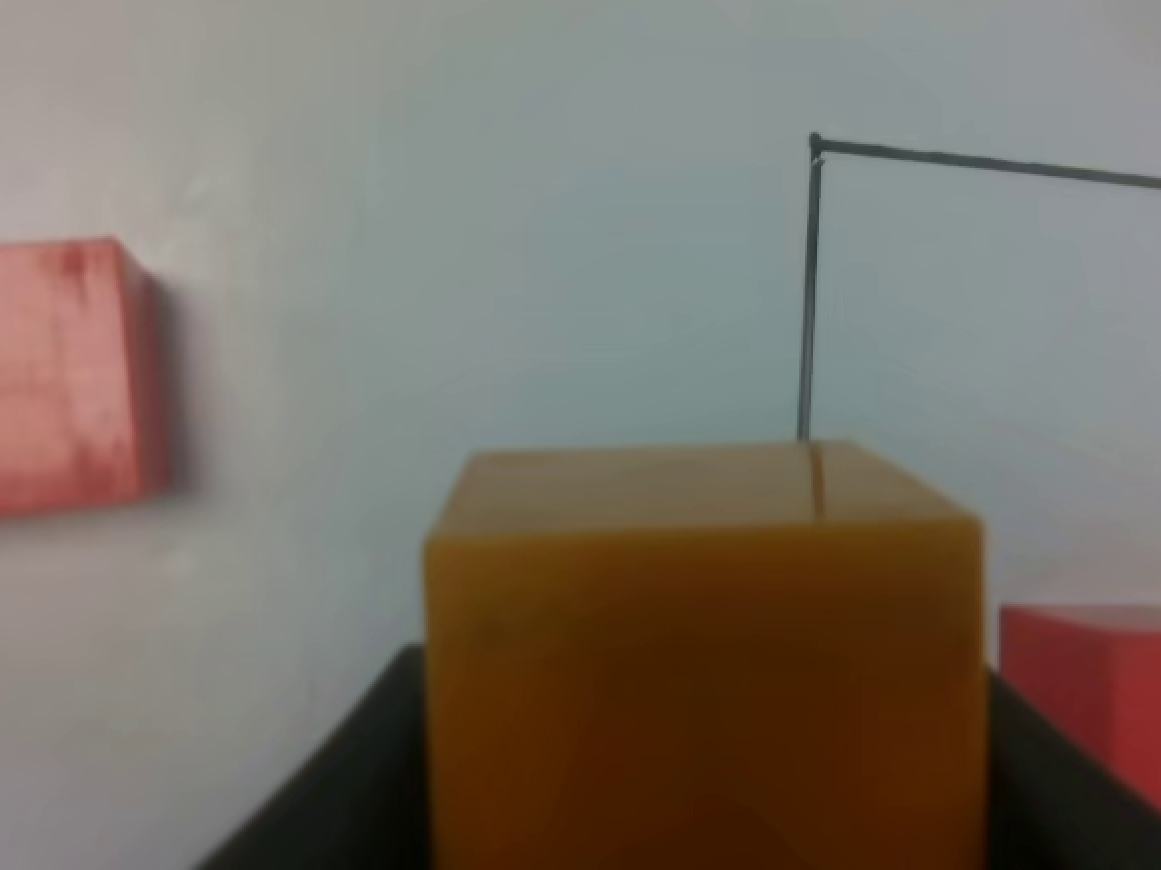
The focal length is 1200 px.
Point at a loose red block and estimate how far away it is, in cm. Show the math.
Location: (63, 377)
Opposite edges: (66, 242), (80, 509)
Size in the image = sqrt((80 - 66)^2 + (509 - 242)^2) = 267 px
True size ≈ 4.3 cm
Distance = focal length * true size / size in the image = 1200 * 4.3 / 267 = 19.3 cm
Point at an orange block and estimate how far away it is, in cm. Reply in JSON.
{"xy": [703, 653], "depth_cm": 9.5}
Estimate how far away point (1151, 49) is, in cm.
29.5
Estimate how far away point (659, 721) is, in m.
0.094
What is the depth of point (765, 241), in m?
0.263
